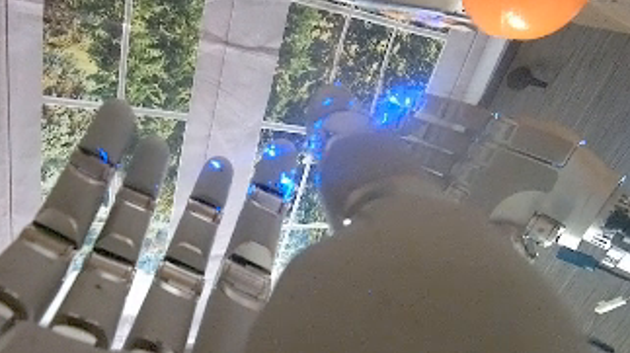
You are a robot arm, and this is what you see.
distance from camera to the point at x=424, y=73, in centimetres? 102.3
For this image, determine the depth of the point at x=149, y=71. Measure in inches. 26.5
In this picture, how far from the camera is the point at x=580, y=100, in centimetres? 180.4
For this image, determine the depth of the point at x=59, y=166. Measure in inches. 25.0
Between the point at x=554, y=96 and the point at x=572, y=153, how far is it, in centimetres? 158.3
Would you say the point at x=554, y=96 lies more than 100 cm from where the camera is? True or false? True.
